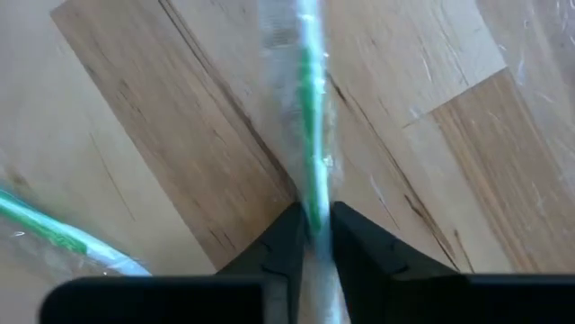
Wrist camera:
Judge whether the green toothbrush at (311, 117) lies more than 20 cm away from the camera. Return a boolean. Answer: False
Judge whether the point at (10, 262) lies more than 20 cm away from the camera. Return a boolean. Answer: False
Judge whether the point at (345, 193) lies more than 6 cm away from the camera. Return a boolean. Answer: True
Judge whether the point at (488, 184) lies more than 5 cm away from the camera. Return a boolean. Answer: True
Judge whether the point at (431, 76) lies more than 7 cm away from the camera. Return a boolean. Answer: True
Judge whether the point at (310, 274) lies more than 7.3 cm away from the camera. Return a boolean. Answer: True
